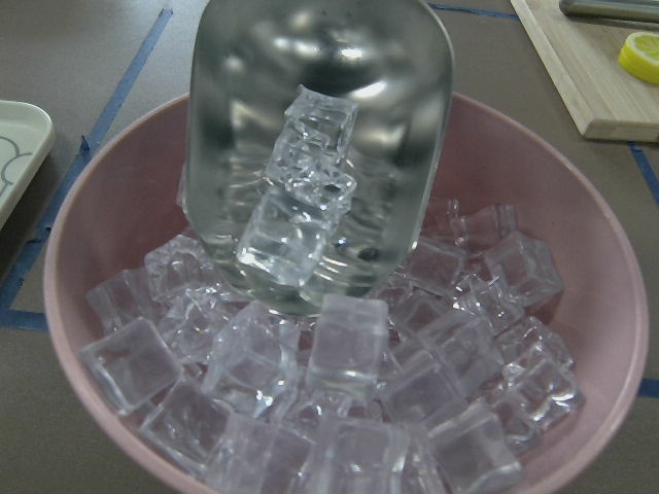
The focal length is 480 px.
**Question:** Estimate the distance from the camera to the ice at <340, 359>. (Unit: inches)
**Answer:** It's about 6.1 inches away.

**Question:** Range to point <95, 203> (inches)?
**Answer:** 6.9 inches from the camera.

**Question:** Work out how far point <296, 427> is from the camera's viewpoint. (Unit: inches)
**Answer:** 5.7 inches.

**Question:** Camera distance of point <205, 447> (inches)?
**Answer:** Looks like 5.5 inches.

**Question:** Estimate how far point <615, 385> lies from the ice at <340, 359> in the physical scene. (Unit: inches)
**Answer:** The distance is about 3.7 inches.

